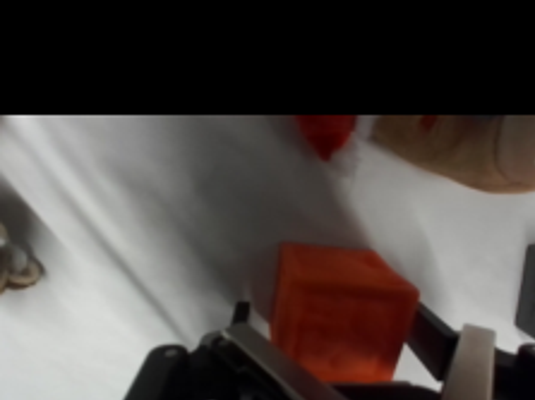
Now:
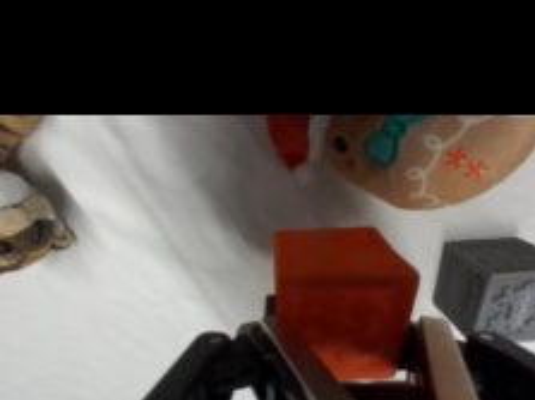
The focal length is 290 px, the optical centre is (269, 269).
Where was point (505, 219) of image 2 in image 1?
out of view
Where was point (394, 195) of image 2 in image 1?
[504, 166]
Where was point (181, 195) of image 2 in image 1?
[178, 206]
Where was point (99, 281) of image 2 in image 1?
[78, 326]
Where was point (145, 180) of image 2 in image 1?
[130, 190]
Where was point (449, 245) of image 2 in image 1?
[533, 248]
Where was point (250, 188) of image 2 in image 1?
[268, 190]
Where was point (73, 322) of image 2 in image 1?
[48, 381]
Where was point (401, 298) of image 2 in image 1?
on the gripper
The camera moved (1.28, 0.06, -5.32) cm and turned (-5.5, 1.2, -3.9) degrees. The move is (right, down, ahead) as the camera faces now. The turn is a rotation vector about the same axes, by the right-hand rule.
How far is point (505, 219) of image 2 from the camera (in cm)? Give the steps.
Same point in image 1: out of view, so can't triangulate
Estimated depth ≈ 21.4 cm
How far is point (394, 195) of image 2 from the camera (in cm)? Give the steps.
Same point in image 1: (504, 166)
Lens distortion: small
Corrected for the turn = (504, 166) rotated by (5.5, -1.2, 3.9) degrees = (510, 152)
Shift in x = 510 - 394 = 116 px
Pixels from centre = 510 - 269 = 241 px
Depth = (focal length * move right - pixels from centre * move ahead) / shift = (290 * 1.28 - 241 * (-5.32)) / 116 = (371.2 - (-1282.12)) / 116 = 1653.32 / 116 = 14.3 cm
